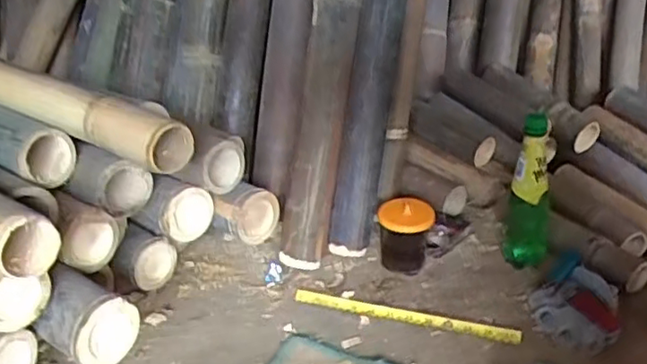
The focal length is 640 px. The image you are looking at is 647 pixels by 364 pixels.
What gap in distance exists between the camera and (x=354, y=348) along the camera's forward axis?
780 mm

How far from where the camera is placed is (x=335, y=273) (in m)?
0.906

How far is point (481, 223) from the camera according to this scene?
1.040 m

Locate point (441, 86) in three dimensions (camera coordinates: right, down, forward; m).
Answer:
(0.235, -0.191, 1.275)

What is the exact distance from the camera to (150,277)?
88.0 cm

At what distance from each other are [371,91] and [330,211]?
177 millimetres

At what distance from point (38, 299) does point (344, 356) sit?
13.65 inches

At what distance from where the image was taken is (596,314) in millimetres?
778

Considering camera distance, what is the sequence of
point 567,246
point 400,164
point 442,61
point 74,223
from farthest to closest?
point 442,61 → point 400,164 → point 567,246 → point 74,223

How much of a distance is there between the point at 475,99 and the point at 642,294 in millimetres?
463

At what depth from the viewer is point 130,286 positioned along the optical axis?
2.849 feet

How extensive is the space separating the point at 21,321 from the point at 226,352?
0.254 meters

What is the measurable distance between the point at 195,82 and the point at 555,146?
1.951ft

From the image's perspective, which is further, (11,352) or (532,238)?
(532,238)

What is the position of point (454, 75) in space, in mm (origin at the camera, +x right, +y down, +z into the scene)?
(261, -211, 1268)

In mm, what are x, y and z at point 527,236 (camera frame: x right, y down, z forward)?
(293, 78, 917)

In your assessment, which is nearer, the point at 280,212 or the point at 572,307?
the point at 572,307

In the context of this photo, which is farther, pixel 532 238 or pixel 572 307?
pixel 532 238

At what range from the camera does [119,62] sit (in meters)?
1.223

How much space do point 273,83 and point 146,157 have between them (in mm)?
354

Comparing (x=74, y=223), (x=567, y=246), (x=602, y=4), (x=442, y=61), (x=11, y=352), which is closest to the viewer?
(x=11, y=352)

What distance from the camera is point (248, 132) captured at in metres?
1.014

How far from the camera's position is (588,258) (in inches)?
33.83
